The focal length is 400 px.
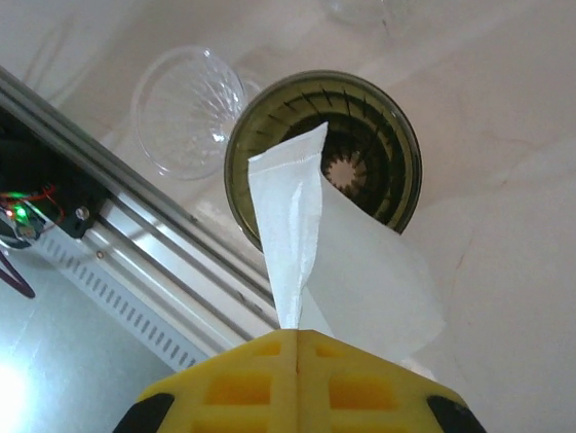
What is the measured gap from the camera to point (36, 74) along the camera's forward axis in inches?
18.36

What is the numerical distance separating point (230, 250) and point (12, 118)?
1.030 feet

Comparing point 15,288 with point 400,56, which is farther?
point 15,288

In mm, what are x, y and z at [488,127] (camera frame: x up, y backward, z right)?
(75, -333, 168)

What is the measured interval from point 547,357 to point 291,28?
36.6 centimetres

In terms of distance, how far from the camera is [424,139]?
34.8cm

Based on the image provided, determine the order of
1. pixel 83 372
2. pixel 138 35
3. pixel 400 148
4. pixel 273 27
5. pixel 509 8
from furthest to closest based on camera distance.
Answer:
pixel 83 372 → pixel 138 35 → pixel 273 27 → pixel 509 8 → pixel 400 148

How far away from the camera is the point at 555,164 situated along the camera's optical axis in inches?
12.60

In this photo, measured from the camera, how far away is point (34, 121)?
471 millimetres

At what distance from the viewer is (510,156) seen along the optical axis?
0.329m

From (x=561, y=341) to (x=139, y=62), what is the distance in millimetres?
478

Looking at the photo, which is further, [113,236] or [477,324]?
[113,236]

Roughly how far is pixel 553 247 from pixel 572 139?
8.8 cm

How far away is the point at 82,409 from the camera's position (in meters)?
0.485

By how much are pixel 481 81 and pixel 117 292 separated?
0.424 meters

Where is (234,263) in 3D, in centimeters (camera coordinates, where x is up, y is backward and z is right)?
(-4.8, -41.1, -5.4)

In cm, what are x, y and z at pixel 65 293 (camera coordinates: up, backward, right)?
(-9.1, -48.0, -26.3)

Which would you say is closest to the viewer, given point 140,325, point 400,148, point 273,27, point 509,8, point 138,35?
point 400,148

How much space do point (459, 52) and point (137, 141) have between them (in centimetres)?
32.9

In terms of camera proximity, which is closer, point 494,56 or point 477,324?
point 494,56

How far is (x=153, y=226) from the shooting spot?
0.436m

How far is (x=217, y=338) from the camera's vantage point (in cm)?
42.3

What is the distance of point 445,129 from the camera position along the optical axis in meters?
0.343
